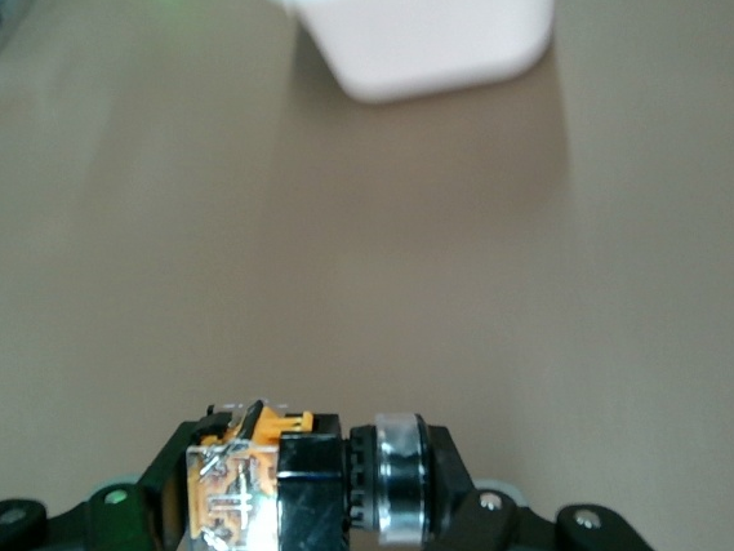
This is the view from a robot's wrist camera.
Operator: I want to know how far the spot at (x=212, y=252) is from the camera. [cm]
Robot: 43.9 cm
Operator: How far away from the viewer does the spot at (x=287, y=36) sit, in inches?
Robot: 20.9 in
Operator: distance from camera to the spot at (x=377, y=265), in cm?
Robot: 38.7 cm
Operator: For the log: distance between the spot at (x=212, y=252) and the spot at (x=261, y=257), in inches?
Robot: 2.0 in
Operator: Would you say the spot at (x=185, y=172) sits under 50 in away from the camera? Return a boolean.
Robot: true
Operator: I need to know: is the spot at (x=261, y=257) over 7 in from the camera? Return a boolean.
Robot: true
